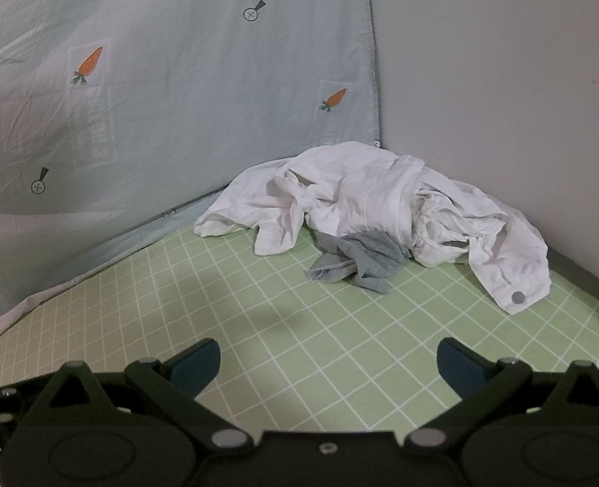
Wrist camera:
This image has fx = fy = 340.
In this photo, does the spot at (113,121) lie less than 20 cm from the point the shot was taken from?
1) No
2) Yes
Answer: 1
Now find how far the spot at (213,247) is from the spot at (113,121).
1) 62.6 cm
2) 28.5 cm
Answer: 2
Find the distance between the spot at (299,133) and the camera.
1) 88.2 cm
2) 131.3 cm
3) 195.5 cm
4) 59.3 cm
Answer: 4
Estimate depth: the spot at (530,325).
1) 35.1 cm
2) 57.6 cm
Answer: 1
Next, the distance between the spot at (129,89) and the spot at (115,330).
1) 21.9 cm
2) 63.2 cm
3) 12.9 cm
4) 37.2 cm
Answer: 4
